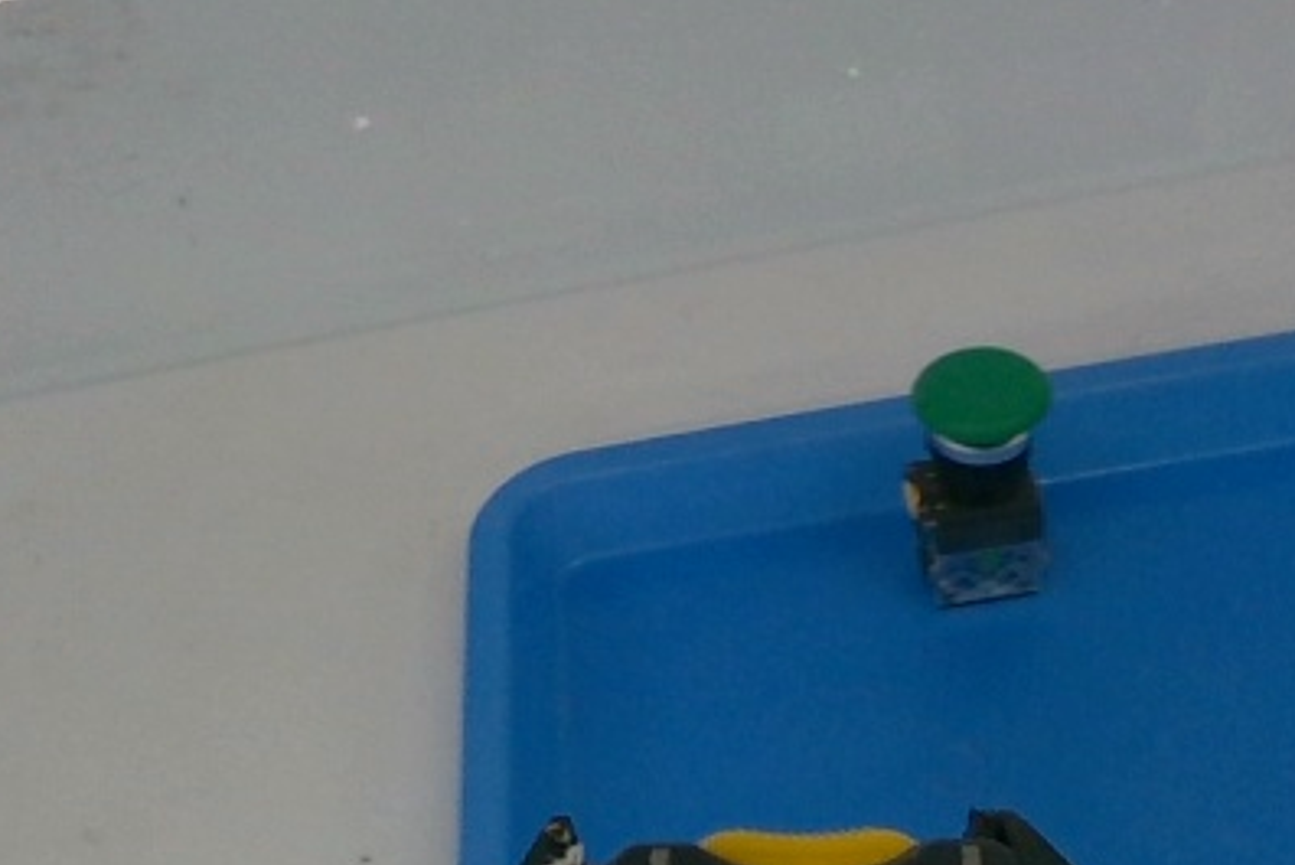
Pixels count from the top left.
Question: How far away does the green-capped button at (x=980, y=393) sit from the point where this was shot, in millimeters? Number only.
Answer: 358

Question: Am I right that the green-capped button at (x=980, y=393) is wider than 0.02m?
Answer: Yep.

